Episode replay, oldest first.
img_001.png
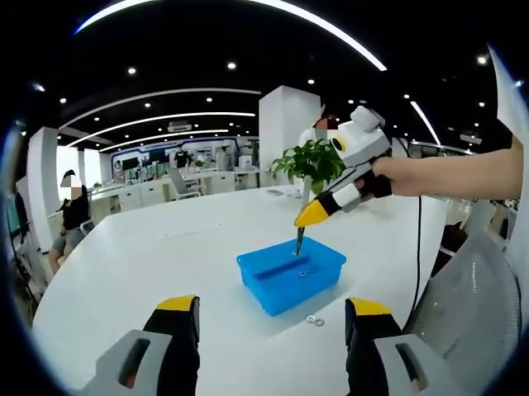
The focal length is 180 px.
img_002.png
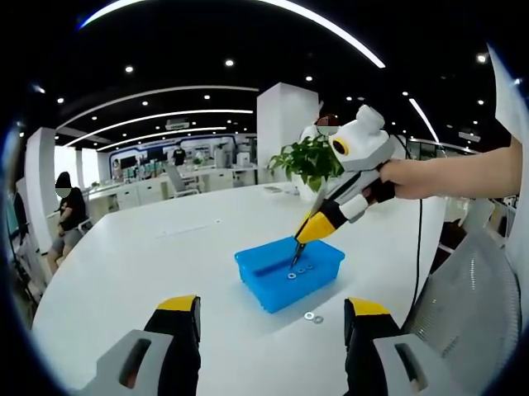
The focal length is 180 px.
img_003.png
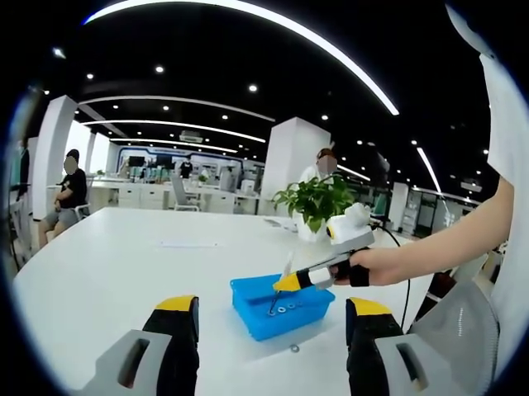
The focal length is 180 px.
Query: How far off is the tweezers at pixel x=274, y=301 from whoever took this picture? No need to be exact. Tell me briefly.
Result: 33 centimetres or so.
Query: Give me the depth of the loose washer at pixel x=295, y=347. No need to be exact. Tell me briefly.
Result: I'd say 22 centimetres.
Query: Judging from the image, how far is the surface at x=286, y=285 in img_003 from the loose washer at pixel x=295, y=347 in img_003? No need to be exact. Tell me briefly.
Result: Around 11 centimetres.
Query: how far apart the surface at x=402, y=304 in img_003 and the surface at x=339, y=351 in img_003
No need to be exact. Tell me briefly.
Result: Roughly 27 centimetres.
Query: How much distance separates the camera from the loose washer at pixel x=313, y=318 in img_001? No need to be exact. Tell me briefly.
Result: Somewhere near 23 centimetres.
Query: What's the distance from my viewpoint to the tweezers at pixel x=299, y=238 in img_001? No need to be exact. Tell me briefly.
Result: Estimated at 26 centimetres.
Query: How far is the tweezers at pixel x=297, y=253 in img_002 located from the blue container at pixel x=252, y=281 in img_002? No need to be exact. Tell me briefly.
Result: 8 centimetres or so.
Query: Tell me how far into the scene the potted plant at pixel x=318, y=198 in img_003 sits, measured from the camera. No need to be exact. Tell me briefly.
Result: I'd estimate 72 centimetres.
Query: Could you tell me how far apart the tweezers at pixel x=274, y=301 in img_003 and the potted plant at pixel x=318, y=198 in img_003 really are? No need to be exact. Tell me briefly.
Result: 50 centimetres or so.
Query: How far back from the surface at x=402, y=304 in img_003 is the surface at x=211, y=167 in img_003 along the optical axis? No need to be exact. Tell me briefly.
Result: My estimate is 463 centimetres.
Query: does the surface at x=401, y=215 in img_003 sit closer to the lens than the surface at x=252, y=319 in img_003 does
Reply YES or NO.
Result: NO.
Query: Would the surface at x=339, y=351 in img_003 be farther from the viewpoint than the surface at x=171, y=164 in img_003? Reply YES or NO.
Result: NO.
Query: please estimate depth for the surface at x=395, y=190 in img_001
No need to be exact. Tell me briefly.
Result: Around 22 centimetres.
